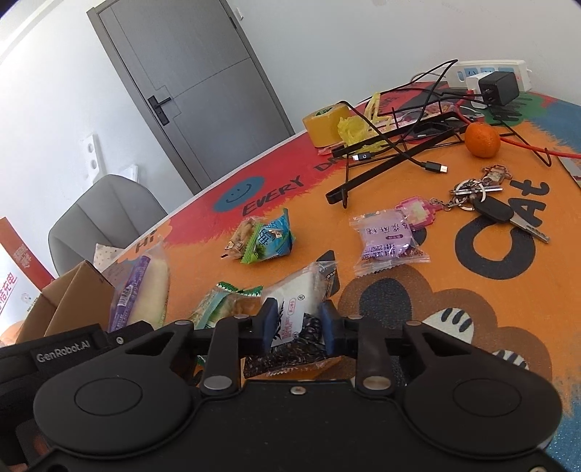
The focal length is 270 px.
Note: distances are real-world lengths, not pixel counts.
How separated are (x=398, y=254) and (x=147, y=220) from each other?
3.066ft

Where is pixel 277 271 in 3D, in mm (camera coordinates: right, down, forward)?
(-19, 29, 244)

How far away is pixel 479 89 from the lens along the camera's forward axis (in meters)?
0.295

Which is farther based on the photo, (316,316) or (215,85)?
(215,85)

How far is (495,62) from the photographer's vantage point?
10.79 inches

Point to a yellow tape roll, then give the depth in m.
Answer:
(323, 123), 0.389 m

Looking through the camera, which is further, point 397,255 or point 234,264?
point 234,264

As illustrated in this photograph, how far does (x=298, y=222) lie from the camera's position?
0.949ft

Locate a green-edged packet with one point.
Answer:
(225, 301)

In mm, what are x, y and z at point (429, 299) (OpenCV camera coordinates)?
(85, 39, 159)

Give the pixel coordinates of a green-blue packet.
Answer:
(268, 240)

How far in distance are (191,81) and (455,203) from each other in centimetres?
185.5

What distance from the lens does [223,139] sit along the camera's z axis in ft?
5.807

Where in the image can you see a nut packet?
[241, 236]

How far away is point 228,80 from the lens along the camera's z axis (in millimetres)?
1584

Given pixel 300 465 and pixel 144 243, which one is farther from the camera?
pixel 144 243

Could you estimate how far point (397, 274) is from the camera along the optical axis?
0.186 meters

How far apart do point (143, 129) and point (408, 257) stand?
6.220 feet

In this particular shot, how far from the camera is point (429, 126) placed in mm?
323

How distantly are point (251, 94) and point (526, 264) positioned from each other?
1.931 metres

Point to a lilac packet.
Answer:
[388,240]

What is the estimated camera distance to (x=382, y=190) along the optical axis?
0.267m
